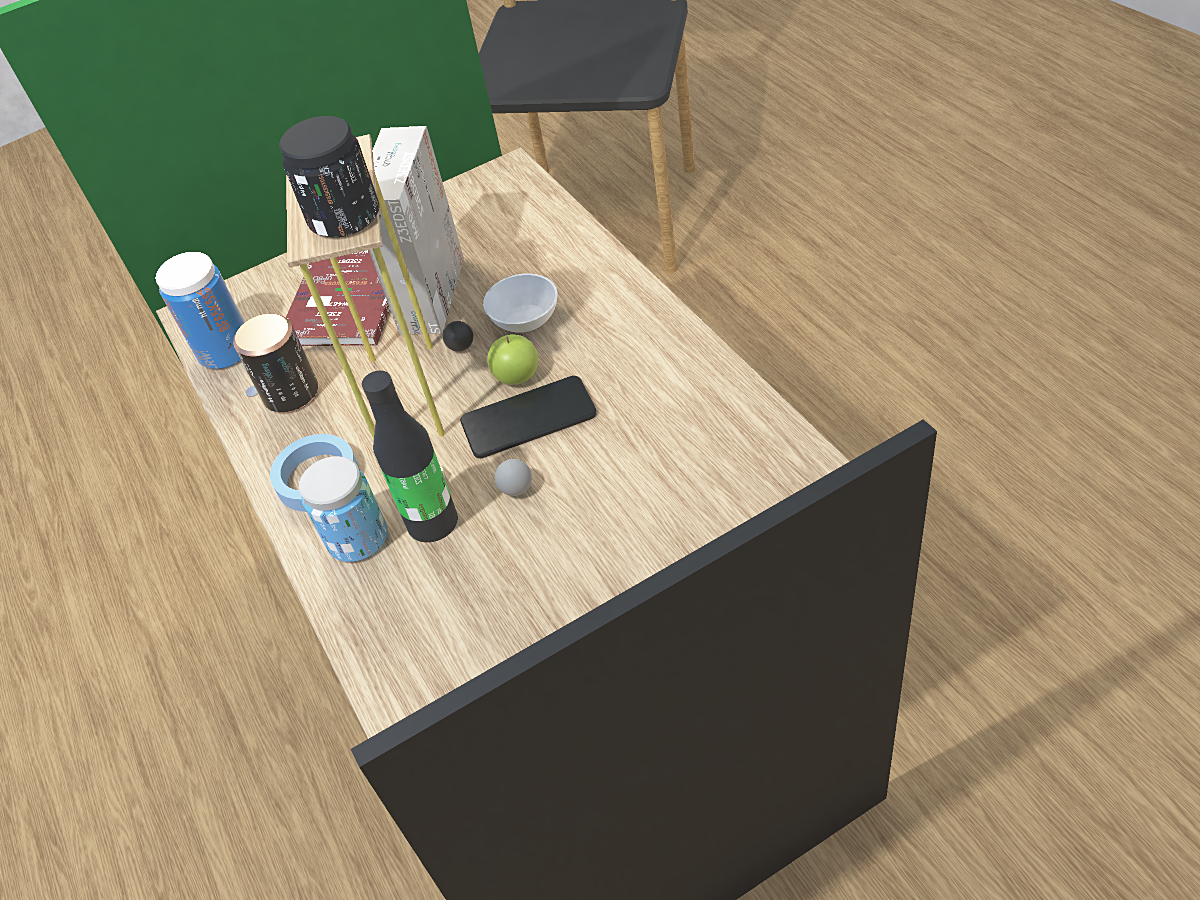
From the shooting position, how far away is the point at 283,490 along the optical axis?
4.365ft

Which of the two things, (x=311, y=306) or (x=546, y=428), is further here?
(x=311, y=306)

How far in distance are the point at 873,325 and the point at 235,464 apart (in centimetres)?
147.4

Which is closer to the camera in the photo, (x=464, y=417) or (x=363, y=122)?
(x=464, y=417)

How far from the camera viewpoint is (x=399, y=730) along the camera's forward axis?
38.13 inches

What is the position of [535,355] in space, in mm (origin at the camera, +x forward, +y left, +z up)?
(1406, 80, 117)

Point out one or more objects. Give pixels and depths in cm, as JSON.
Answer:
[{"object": "bowl", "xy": [521, 302], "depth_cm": 152.2}, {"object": "can", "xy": [276, 363], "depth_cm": 138.5}]

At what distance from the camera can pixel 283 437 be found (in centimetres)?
142.2

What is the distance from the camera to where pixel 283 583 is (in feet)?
7.11

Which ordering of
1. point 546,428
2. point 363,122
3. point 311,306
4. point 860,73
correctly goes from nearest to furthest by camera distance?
1. point 546,428
2. point 311,306
3. point 363,122
4. point 860,73

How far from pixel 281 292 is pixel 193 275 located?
0.20 meters

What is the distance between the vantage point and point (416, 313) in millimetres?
1448

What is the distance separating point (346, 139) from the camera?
109.5 centimetres

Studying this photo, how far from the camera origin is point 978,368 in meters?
2.29

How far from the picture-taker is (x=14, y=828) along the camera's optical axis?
190.3 centimetres

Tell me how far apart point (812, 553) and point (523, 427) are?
40.8 centimetres

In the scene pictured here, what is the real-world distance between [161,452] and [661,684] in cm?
166.9

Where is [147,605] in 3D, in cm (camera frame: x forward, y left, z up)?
(217.7, 86.9, -29.9)
